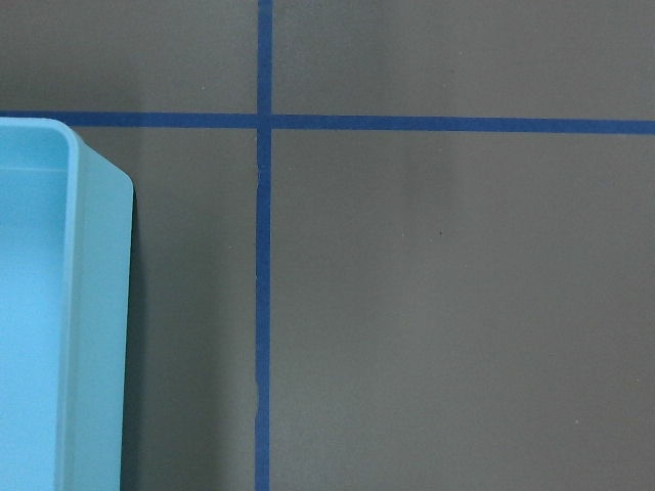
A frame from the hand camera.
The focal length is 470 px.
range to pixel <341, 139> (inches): 13.2
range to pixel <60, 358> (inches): 8.7
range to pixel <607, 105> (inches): 13.6
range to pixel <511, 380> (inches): 13.4
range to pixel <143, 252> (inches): 12.9
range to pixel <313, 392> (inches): 13.1
